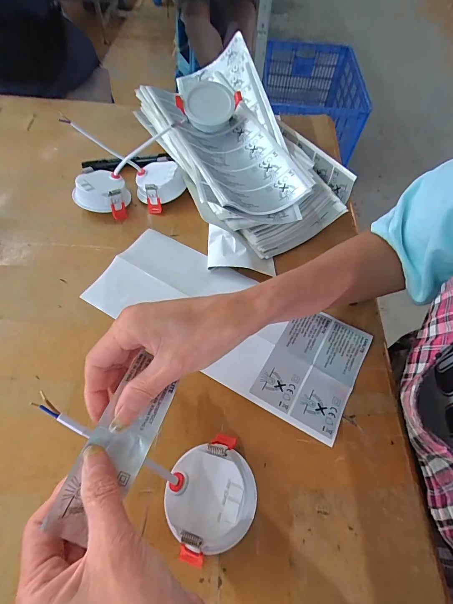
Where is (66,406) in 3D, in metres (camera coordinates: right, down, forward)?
(-0.148, 0.096, 0.285)

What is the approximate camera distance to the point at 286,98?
7.183ft

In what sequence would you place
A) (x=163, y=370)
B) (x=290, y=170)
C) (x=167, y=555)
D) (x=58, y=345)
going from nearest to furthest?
(x=163, y=370) → (x=167, y=555) → (x=58, y=345) → (x=290, y=170)

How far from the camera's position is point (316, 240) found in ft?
1.328

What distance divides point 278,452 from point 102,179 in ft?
1.273

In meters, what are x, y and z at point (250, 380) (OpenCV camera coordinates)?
(0.023, 0.077, 0.302)

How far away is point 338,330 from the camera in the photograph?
33.2cm

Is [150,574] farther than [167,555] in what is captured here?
No

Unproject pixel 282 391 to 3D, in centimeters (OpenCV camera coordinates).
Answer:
(5.4, 8.6, 29.8)

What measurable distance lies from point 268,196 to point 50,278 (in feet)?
0.913

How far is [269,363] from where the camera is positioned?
1.025ft

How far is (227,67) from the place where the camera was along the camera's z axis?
512 mm

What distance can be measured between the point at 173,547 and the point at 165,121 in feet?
1.627

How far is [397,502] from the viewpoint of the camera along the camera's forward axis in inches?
9.99

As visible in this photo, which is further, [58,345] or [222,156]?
[222,156]

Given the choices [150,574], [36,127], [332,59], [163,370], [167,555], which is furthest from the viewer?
[332,59]

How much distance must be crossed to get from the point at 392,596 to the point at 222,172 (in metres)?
0.436

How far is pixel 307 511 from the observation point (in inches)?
9.82

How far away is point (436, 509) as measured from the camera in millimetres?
238

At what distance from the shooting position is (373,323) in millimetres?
339

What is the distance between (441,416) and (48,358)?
1.139 ft

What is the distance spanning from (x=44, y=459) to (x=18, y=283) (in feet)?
0.643

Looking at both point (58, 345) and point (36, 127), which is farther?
point (36, 127)
